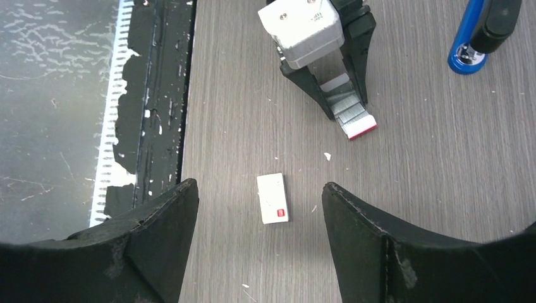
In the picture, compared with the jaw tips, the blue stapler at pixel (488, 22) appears higher.
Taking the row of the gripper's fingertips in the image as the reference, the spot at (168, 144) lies above it.
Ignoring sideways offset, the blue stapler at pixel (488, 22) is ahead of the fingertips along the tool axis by 0.182 meters.
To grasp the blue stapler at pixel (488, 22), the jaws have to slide right.
